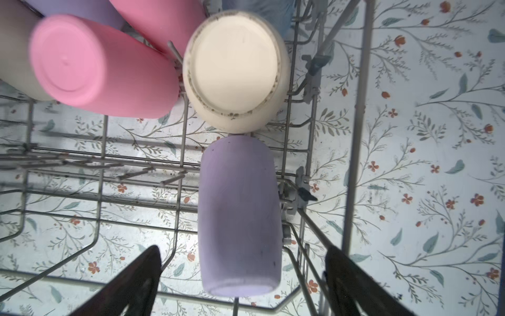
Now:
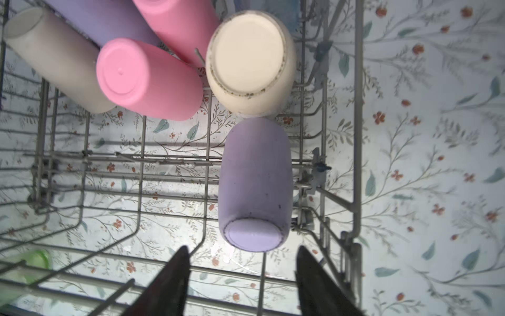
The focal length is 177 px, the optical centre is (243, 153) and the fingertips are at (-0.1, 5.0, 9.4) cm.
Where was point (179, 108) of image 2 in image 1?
[148, 107]
